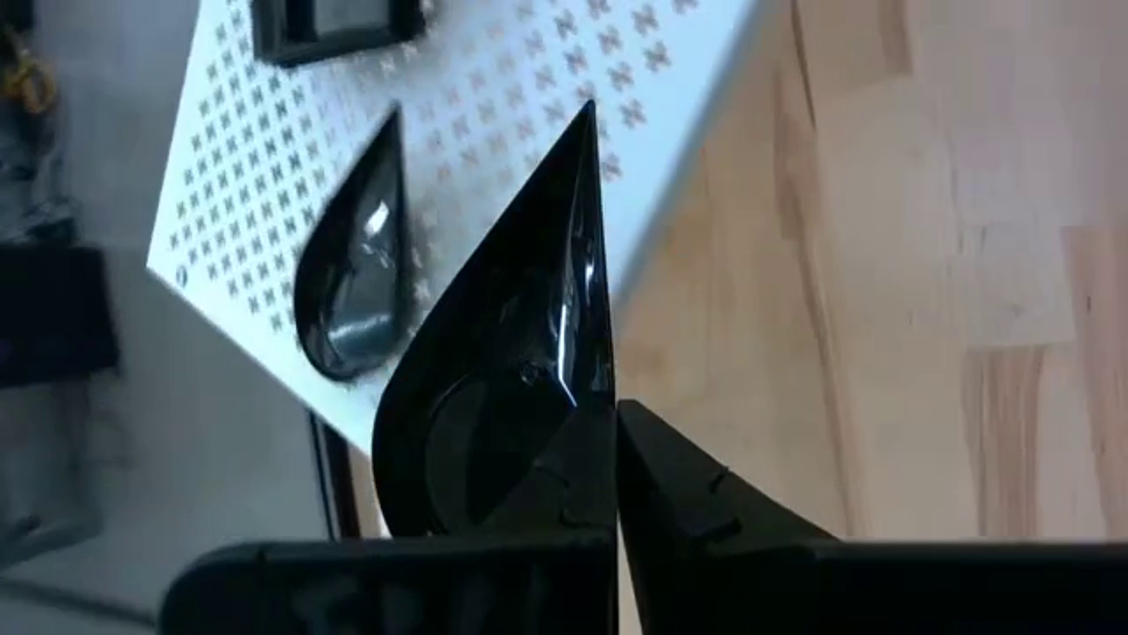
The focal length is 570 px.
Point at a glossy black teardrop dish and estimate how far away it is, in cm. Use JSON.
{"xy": [349, 279], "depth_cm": 19.8}
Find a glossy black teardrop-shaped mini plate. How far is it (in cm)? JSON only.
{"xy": [506, 364], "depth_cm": 12.7}
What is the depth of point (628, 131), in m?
0.167
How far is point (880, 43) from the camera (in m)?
0.268
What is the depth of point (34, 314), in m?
2.128
